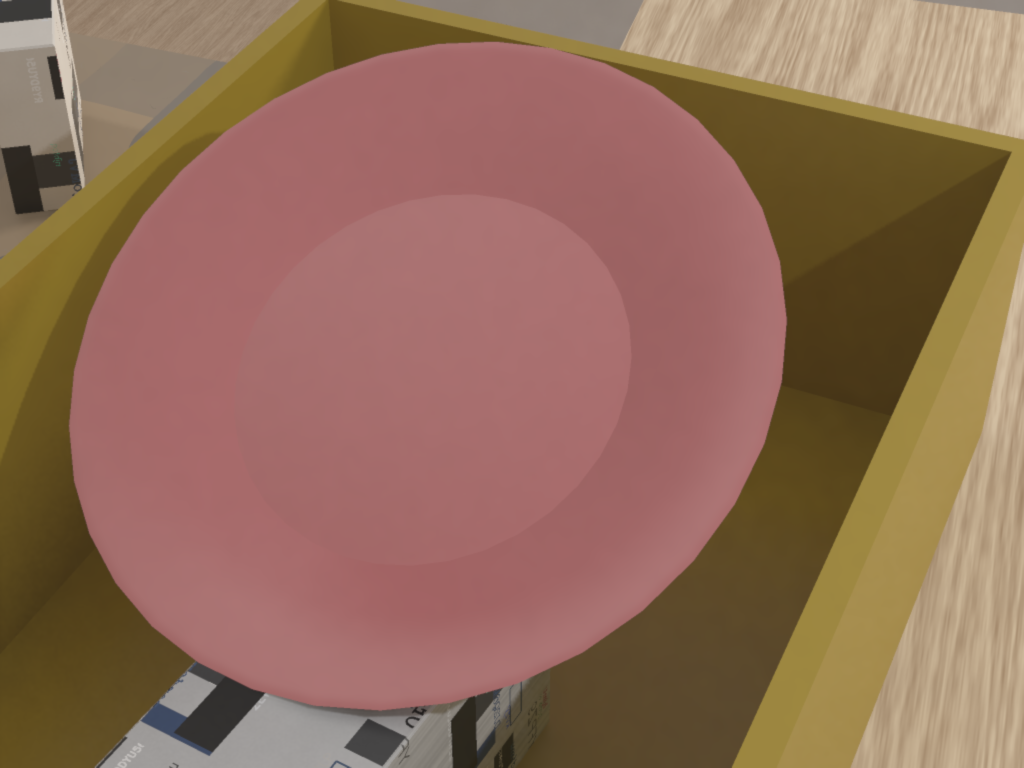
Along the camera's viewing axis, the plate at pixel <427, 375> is 0.49m out.
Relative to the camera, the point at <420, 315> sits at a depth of 0.50m.
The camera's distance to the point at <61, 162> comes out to 0.73m.
